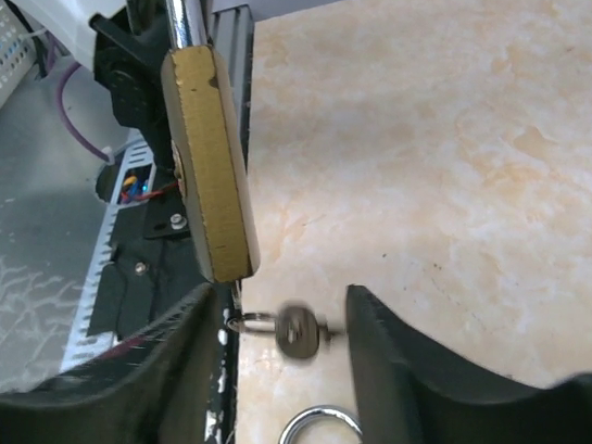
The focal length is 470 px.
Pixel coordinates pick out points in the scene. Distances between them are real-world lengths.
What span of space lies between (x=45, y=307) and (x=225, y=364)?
0.17 meters

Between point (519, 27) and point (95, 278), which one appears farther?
point (519, 27)

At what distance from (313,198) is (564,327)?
0.21 m

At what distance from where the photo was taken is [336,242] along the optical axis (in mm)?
360

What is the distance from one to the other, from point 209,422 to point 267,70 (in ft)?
1.29

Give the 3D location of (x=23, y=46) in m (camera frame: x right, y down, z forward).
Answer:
(-0.386, -0.249, 0.664)

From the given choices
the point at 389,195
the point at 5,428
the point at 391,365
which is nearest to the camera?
the point at 5,428

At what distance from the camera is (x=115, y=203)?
44.4 centimetres

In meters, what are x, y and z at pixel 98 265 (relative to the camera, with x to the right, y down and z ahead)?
(-0.167, 0.037, 0.396)

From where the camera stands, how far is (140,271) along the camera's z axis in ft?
1.23

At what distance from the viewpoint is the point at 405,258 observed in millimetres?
336

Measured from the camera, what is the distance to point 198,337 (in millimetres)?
113

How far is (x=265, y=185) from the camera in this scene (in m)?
0.42

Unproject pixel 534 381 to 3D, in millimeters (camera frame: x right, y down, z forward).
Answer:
(136, 91, 263)

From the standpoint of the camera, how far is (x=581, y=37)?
447 millimetres

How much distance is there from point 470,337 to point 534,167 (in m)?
0.15

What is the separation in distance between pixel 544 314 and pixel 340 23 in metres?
0.42

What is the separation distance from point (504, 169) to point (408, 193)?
0.08m

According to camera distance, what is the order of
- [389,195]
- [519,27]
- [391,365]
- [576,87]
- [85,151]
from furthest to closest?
[85,151] → [519,27] → [576,87] → [389,195] → [391,365]

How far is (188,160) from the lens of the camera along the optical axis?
0.10 m

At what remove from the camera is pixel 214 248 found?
3.86 inches

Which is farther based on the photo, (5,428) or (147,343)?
(147,343)

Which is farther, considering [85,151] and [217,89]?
[85,151]
